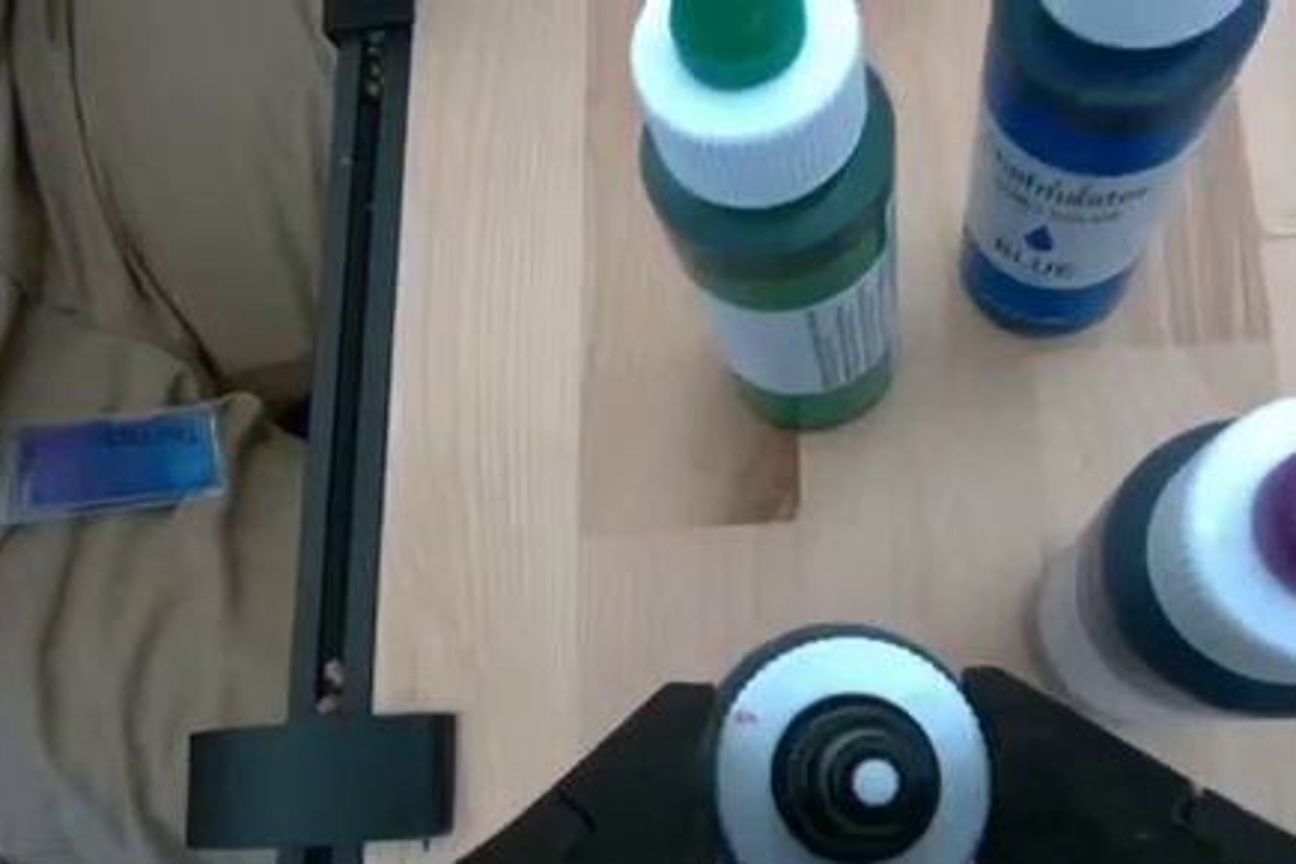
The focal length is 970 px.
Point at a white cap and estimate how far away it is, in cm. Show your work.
Position in the image: (758, 144)
Endpoints: (642, 104), (865, 104)
Size in the image = 865 − 642 = 223 px
Physical size ≈ 2.6 cm
Depth = focal length × physical size ÷ size in the image = 970 × 2.6 ÷ 223 = 11.3 cm
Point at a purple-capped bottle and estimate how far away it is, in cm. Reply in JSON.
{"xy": [1273, 567], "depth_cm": 8.6}
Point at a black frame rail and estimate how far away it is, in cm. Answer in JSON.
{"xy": [320, 785], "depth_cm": 19.1}
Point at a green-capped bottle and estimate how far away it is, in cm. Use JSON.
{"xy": [758, 84], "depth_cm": 10.5}
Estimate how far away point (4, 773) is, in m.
0.401
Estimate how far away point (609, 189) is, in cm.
21.6
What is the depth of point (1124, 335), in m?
0.191
